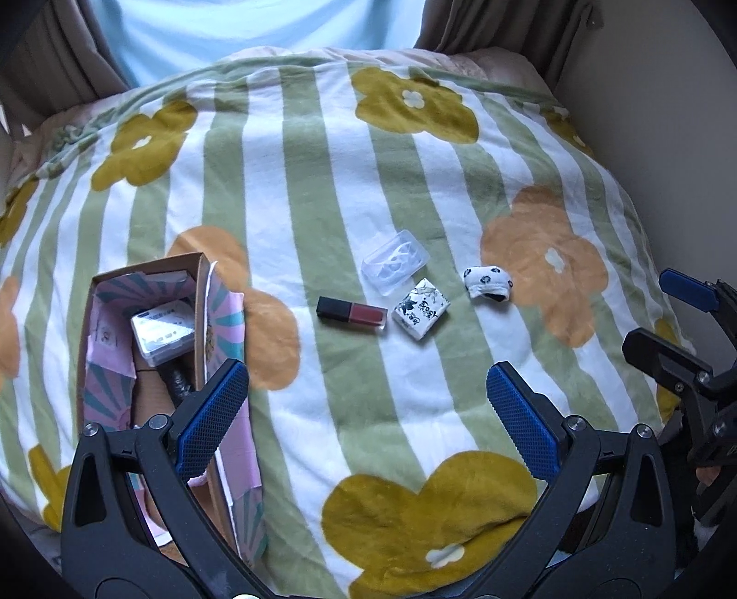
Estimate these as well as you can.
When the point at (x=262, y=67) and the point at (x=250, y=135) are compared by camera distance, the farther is the point at (x=262, y=67).
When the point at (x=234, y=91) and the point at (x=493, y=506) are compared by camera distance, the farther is the point at (x=234, y=91).
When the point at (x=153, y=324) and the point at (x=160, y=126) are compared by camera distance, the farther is the point at (x=160, y=126).
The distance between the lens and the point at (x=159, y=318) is 10.5 inches.
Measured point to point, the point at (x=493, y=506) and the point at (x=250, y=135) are 25.8 inches apart.
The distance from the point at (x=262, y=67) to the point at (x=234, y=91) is 4.3 inches.
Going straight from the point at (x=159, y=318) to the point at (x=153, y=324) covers 0.4 inches.
